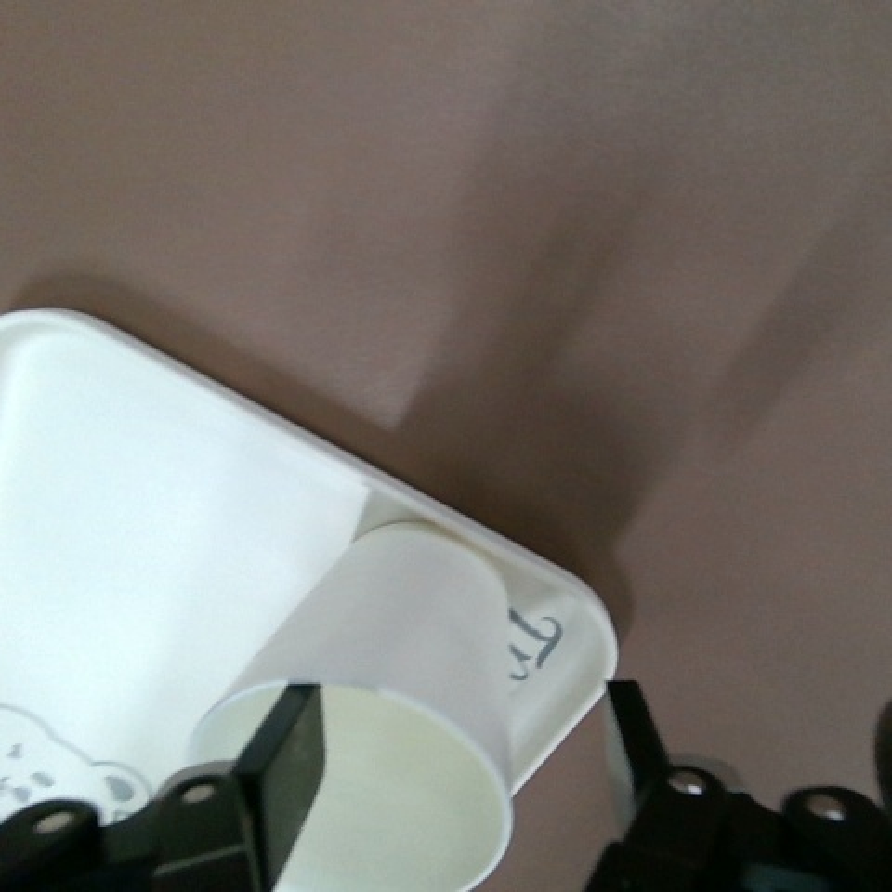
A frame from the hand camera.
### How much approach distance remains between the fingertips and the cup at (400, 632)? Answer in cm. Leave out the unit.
1.1

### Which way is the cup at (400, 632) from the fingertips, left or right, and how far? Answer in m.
left: 0.015

